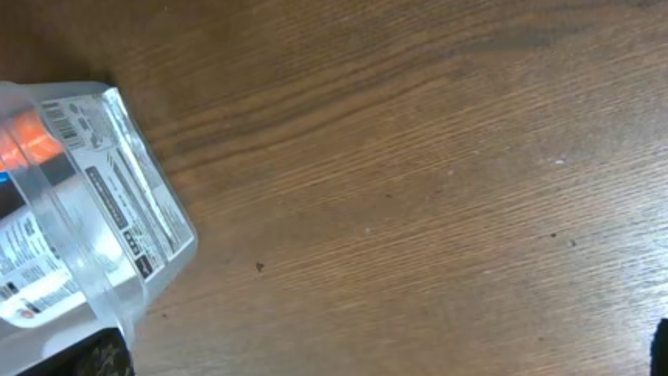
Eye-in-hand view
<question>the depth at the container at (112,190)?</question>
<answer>9.4 inches.</answer>
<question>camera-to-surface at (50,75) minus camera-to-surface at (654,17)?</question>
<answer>2.5 inches.</answer>
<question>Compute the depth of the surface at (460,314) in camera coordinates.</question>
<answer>11.3 inches.</answer>
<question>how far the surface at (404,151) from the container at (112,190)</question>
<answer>5.6 inches.</answer>
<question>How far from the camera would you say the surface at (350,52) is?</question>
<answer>10.1 inches.</answer>
